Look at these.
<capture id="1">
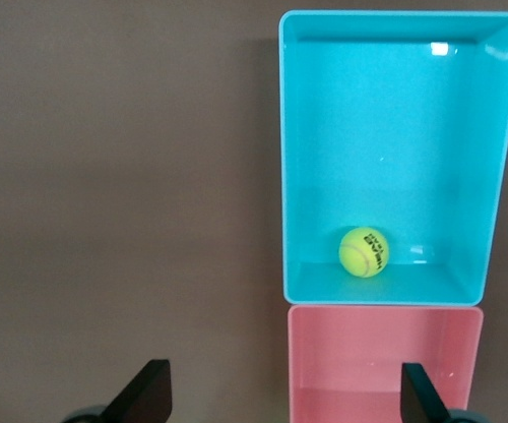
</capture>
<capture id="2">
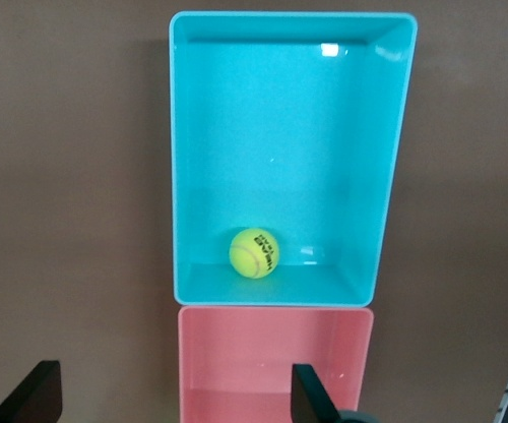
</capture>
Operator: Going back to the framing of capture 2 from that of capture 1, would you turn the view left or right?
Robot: right
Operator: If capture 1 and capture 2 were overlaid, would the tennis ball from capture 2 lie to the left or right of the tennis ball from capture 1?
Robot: left
